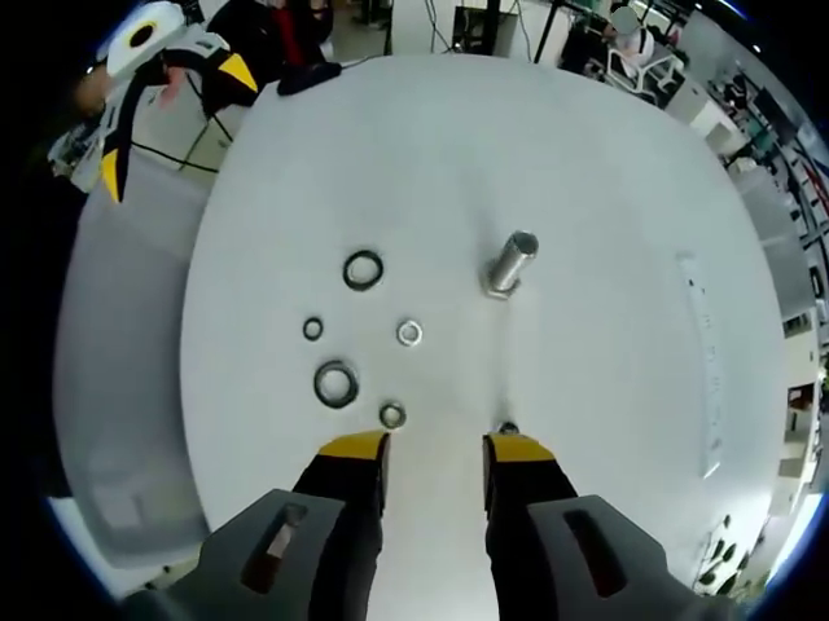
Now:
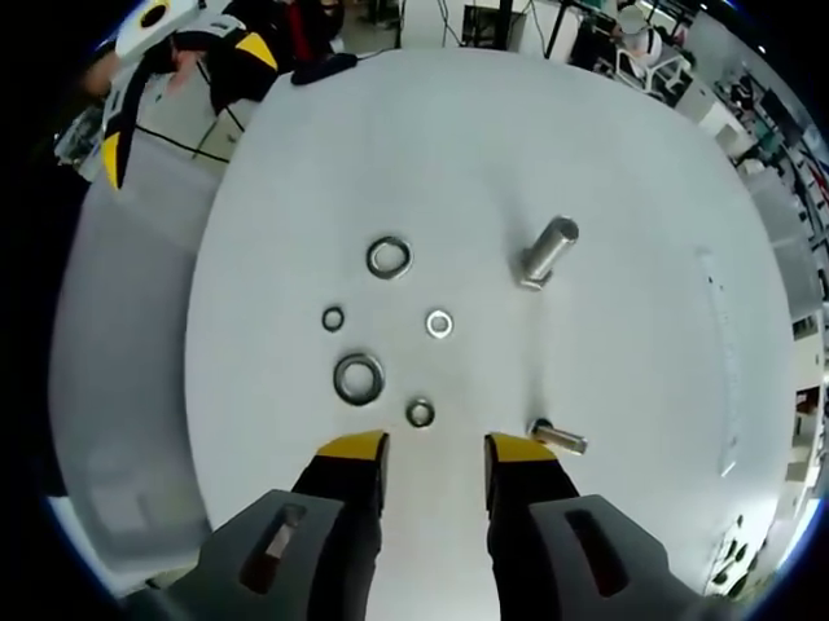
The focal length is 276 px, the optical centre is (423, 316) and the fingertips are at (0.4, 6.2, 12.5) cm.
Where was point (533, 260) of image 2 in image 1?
[498, 272]
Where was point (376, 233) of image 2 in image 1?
[352, 247]
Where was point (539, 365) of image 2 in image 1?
[505, 371]
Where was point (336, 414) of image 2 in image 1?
[317, 416]
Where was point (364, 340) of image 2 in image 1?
[341, 349]
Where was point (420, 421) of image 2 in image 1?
[392, 423]
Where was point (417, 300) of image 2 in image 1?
[390, 311]
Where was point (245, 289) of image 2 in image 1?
[234, 299]
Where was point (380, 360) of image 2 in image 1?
[355, 367]
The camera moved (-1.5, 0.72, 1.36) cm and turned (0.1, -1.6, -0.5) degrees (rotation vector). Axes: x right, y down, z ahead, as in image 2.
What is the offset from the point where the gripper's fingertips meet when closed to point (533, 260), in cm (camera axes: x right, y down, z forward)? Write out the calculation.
In image 1: (498, 272)
Lens distortion: too large to triangulate
Depth by eye ≈ 16.8 cm
Right of the camera ≈ 7.1 cm
Down from the camera ≈ -3.6 cm
Offset = (right, down, depth) − fingertips = (7.1, -3.6, 16.8) − (0.4, 6.2, 12.5) = (6.7, -9.8, 4.3) cm
Is that point where the fingertips would close? no
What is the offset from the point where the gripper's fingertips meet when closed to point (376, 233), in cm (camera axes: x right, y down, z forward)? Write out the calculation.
In image 1: (352, 247)
Lens distortion: too large to triangulate
Depth by eye ≈ 20.2 cm
Right of the camera ≈ -3.6 cm
Down from the camera ≈ -6.3 cm
Offset = (right, down, depth) − fingertips = (-3.6, -6.3, 20.2) − (0.4, 6.2, 12.5) = (-4.0, -12.5, 7.7) cm
Is that point where the fingertips would close? no
